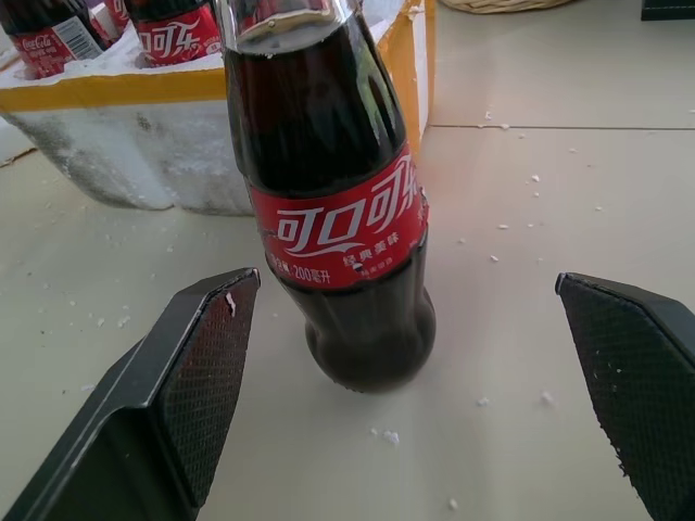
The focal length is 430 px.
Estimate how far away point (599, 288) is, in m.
0.086
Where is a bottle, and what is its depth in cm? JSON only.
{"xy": [324, 162], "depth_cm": 10.6}
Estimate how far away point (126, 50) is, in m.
0.247
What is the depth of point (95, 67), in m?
0.229
